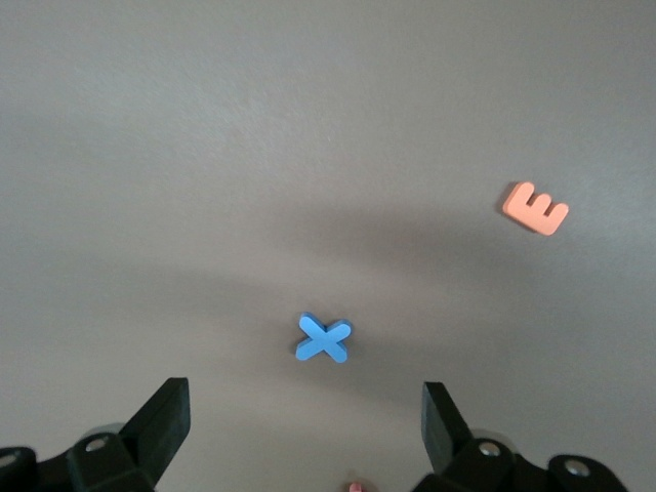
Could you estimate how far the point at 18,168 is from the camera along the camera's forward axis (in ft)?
0.780

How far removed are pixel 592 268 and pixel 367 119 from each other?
0.534 ft

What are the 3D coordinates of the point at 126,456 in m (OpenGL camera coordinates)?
(-0.052, -0.052, -0.100)

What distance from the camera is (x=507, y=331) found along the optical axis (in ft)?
0.812

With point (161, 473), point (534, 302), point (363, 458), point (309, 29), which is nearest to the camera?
point (161, 473)

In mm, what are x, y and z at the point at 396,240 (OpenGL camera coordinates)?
(39, 6, -239)

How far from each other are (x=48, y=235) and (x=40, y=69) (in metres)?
0.097

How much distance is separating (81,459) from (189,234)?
0.159m

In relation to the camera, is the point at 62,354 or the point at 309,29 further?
the point at 62,354

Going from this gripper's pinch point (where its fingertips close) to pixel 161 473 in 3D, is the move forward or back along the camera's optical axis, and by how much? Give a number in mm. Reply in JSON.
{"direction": "back", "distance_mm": 37}

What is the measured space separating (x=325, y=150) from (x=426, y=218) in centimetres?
7.2

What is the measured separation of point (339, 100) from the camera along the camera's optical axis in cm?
22.6

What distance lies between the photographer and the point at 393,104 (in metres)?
0.225

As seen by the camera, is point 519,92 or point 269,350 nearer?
point 519,92

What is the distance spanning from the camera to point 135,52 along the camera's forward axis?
0.735 feet

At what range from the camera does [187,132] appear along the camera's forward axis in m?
0.231

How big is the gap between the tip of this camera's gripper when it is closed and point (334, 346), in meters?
0.082

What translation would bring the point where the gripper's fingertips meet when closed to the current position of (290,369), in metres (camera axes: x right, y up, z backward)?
(-0.016, -0.015, -0.093)

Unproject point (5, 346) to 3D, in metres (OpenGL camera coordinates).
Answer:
(-0.215, -0.064, -0.260)

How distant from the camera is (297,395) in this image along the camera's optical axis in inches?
10.23

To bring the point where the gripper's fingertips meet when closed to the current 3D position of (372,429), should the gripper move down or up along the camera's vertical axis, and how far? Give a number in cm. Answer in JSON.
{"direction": "down", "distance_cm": 5.7}

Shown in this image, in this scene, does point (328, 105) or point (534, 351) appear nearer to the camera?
point (328, 105)

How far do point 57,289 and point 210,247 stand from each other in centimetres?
10.5

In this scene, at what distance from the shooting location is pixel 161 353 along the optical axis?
258mm

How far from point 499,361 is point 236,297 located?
0.172m

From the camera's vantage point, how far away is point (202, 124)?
0.230 metres

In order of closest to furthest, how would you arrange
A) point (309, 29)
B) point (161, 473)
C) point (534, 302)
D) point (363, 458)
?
1. point (161, 473)
2. point (309, 29)
3. point (534, 302)
4. point (363, 458)
